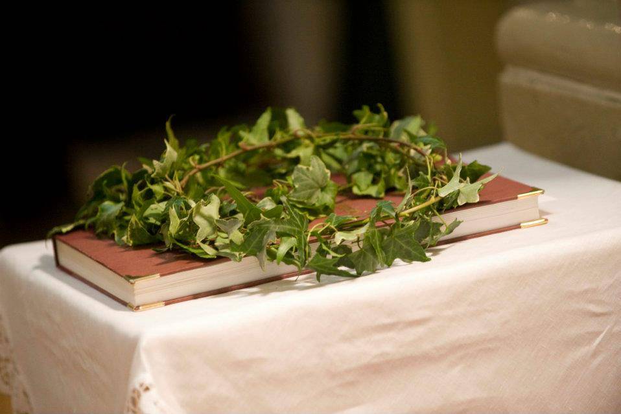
### Work out how long the gold corner protector on book at column 145, row 306 is. (Unit: centimetres) Answer in JSON.
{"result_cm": 2.4}

### From this photo, how wide is the ivy leaf at column 313, row 184 (centimetres)? Answer in JSON.
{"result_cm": 3.7}

### Estimate the actual length of the book at column 224, row 273. (Unit: centimetres) Answer in JSON.
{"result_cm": 32.6}

### In this picture, how far from the camera is the book at column 224, row 273 (centimetres)? Answer in JSON.
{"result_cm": 76.8}

### real length of the red book cover at column 183, row 260 (centimetres)? Answer in JSON.
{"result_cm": 33.0}

